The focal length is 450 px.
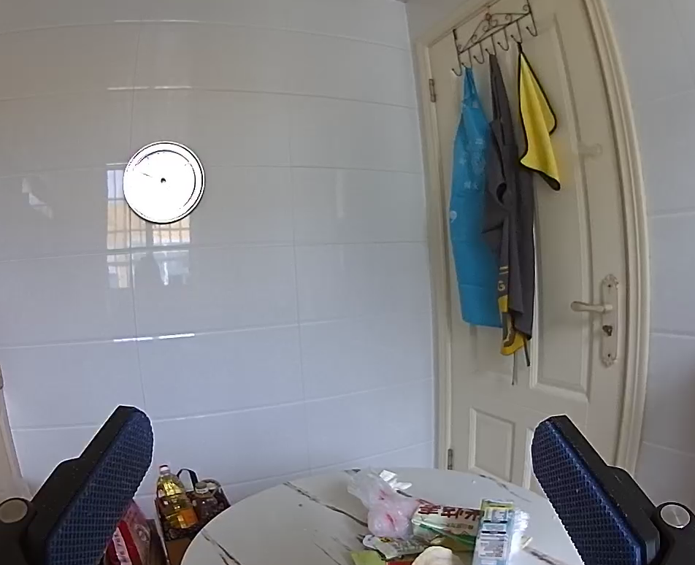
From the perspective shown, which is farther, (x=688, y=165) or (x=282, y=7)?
(x=282, y=7)

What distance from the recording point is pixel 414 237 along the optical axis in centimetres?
195.7

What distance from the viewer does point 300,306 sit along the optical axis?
176.3 centimetres

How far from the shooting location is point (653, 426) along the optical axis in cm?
97.0

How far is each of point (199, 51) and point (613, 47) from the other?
1488 millimetres

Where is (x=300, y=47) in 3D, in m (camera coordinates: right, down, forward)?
(-0.199, -0.992, 1.754)

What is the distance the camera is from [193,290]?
5.251ft

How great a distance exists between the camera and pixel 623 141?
3.350 feet

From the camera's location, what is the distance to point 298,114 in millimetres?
1755

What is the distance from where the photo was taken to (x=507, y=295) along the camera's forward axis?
55.61 inches

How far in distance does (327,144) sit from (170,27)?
0.83 metres

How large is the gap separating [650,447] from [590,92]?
1.01 meters

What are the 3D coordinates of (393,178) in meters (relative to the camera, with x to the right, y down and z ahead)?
(0.196, -0.444, 1.917)

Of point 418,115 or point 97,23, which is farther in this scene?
point 418,115

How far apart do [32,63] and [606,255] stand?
2.10 m

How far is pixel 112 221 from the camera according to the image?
147.9 centimetres

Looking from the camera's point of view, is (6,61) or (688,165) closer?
(688,165)

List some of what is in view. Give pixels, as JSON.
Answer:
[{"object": "green-and-red wrapper", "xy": [445, 522]}, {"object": "milk carton", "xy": [490, 550]}, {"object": "pink-filled plastic bag", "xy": [383, 506]}]
